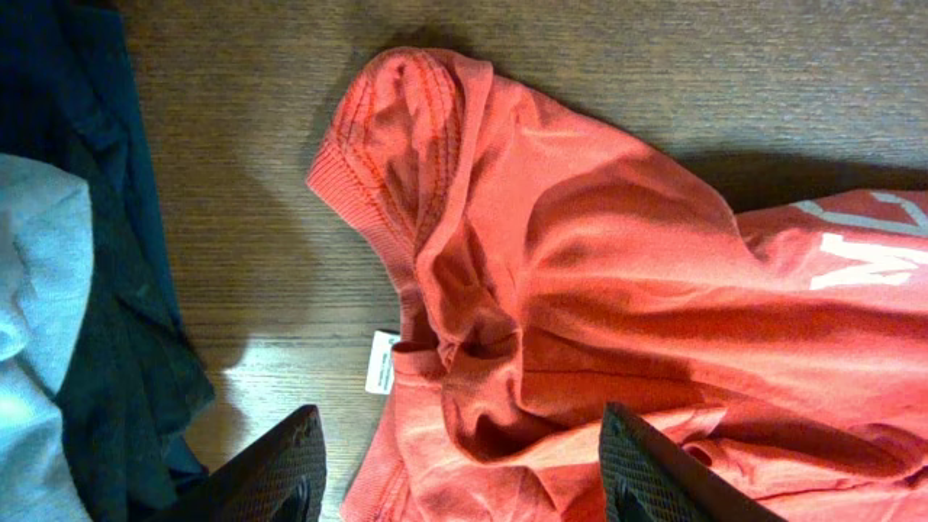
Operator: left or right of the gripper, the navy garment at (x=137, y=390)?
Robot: left
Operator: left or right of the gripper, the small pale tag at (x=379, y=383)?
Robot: left
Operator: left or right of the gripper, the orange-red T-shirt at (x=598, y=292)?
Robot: right
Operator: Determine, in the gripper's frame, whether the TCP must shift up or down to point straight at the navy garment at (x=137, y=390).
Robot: down
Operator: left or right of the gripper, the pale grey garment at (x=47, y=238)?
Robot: left
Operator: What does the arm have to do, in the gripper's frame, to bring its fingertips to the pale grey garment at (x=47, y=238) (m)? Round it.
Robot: left: 0.10 / up: 0.03 / forward: 0.04
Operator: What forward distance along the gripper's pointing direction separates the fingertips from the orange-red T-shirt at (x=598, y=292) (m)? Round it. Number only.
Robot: 0.08
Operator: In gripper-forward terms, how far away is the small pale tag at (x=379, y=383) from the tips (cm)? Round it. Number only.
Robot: 9
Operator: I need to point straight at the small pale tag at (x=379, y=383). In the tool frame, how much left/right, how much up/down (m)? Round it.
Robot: left: 0.04 / down: 0.07
